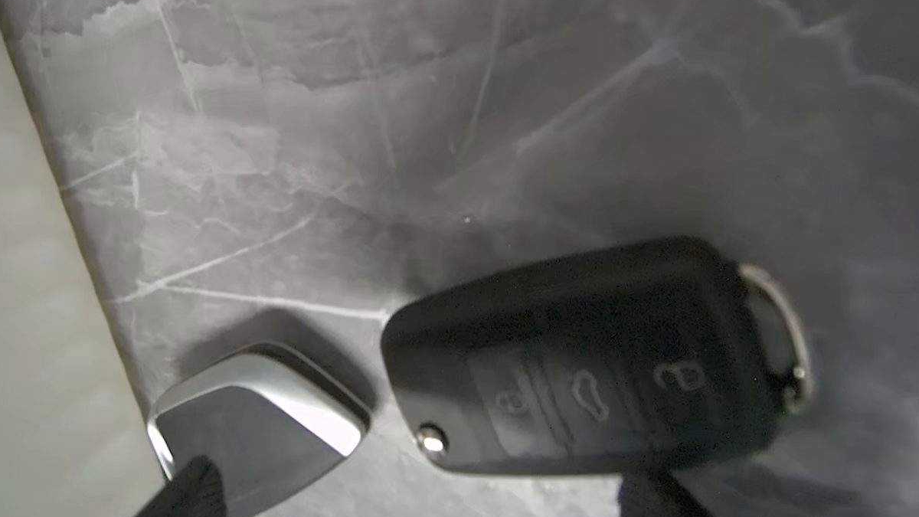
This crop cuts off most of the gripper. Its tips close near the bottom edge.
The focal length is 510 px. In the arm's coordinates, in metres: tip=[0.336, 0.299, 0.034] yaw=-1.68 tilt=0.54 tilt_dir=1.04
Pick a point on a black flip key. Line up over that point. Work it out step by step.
Black flip key: pixel (594, 356)
Where the gripper would land: (428, 448)
Gap right in the image ≈ 0.029 m
Gap up in the image ≈ 0.028 m
Image right, in the arm's axes = (cos(yaw), sin(yaw)) = (cos(-1.68), sin(-1.68)) = (-0.109, -0.994)
Image up, in the arm's axes = (-sin(yaw), cos(yaw)) = (0.994, -0.109)
Move = gap right · image right + gap up · image up = 0.029 · (-0.109, -0.994) + 0.028 · (0.994, -0.109) = (0.025, -0.032) m
New position = tip + move = (0.336, 0.299) + (0.025, -0.032) = (0.361, 0.267) m
Distance to move = √(0.025² + (-0.032)²) = 0.041 m
Lined up already (within 0.02 m)? 0.041 ≥ 0.02, so no
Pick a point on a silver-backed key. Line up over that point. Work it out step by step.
Silver-backed key: pixel (260, 428)
Where the gripper would land: (428, 448)
Gap right in the image ≈ -0.047 m
Gap up in the image ≈ -0.013 m (measured in the arm's xy plane; from this camera angle, the point appears above the landing spot)
Image right, in the arm's axes = (cos(yaw), sin(yaw)) = (cos(-1.68), sin(-1.68)) = (-0.109, -0.994)
Image up, in the arm's axes = (-sin(yaw), cos(yaw)) = (0.994, -0.109)
Move = gap right · image right + gap up · image up = -0.047 · (-0.109, -0.994) + (-0.013) · (0.994, -0.109) = (-0.008, 0.048) m
New position = tip + move = (0.336, 0.299) + (-0.008, 0.048) = (0.328, 0.347) m
Distance to move = √((-0.008)² + 0.048²) = 0.049 m
Lined up already (within 0.02 m)? 0.049 ≥ 0.02, so no
